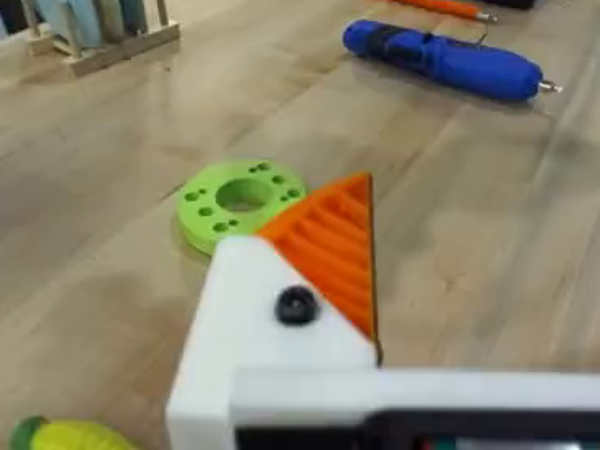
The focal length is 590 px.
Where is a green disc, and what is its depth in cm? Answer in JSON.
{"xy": [239, 192], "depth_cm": 42.6}
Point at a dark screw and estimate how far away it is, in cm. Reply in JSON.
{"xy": [297, 311], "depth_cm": 13.0}
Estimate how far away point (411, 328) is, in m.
0.35
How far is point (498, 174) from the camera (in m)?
0.48
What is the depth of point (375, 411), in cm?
9.9
